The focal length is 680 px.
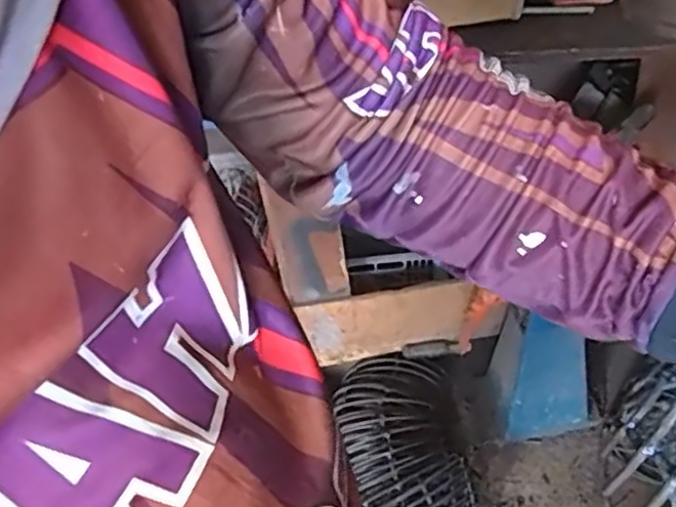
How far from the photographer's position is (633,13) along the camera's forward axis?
103.7 centimetres

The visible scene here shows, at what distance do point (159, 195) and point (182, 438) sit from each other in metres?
0.087

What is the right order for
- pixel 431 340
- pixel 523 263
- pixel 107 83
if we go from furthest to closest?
pixel 431 340 → pixel 523 263 → pixel 107 83

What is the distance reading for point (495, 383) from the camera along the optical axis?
54.35 inches

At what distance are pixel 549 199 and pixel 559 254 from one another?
2.5cm

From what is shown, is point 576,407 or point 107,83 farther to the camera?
point 576,407

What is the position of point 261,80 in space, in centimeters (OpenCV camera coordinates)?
(-2.8, -6.8, 27.3)

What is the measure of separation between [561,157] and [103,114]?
182 mm

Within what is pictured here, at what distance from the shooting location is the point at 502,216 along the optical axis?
0.294m

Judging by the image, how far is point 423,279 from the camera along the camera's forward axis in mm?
1437

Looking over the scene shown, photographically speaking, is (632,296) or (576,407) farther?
(576,407)

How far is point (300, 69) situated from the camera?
0.274 meters

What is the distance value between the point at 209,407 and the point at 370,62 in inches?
5.84

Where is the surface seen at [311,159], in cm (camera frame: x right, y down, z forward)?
(-1.0, -4.2, 30.9)

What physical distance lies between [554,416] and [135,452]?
4.019 feet

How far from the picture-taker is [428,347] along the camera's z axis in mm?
1423

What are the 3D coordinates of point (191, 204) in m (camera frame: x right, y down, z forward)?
(-0.045, -0.016, 0.224)

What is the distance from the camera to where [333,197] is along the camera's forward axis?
0.328 m

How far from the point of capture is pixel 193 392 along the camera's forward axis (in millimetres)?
254

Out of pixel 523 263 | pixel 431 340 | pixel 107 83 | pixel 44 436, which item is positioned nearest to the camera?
pixel 107 83

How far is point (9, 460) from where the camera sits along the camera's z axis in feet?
0.694

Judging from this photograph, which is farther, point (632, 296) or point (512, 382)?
point (512, 382)

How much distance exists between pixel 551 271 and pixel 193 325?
0.153m
